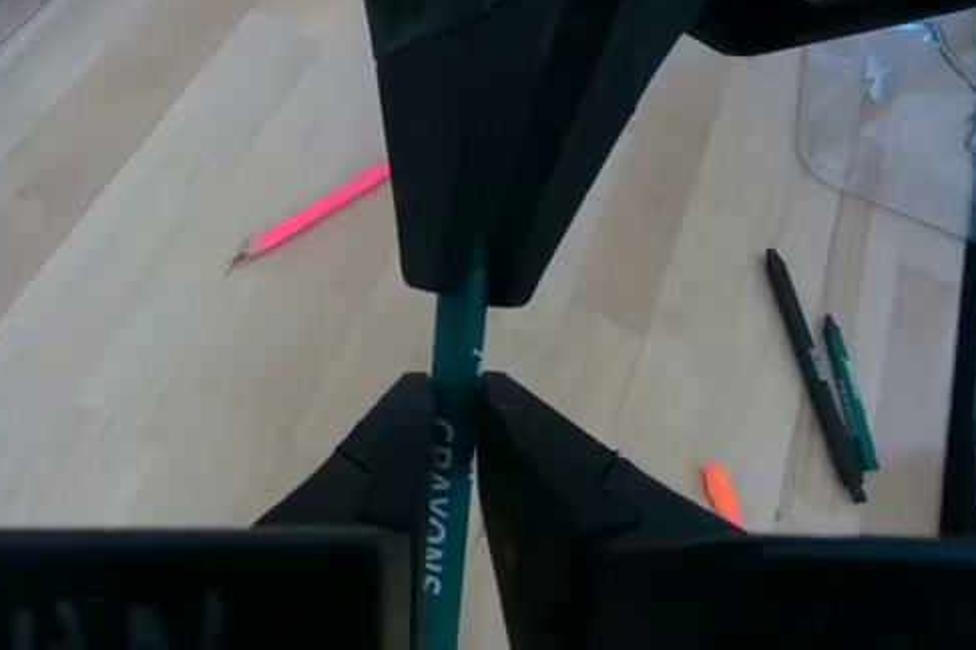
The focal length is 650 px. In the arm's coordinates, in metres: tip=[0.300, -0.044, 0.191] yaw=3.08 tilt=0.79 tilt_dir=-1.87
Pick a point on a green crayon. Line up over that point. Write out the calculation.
Green crayon: pixel (458, 338)
Where the gripper would land: (319, 517)
Gap right in the image ≈ -0.004 m
Gap up in the image ≈ 0.007 m
Image right, in the arm's axes = (cos(yaw), sin(yaw)) = (cos(3.08), sin(3.08)) = (-0.998, 0.062)
Image up, in the arm's axes = (-sin(yaw), cos(yaw)) = (-0.062, -0.998)
Move = gap right × image right + gap up × image up = -0.004 × (-0.998, 0.062) + 0.007 × (-0.062, -0.998) = (0.004, -0.007) m
Goal = tip + move = (0.300, -0.044) + (0.004, -0.007) = (0.304, -0.051) m
Length of the move = √(0.004² + (-0.007)²) = 0.008 m
Lined up already (within 0.02 m)? 0.008 < 0.02, so yes
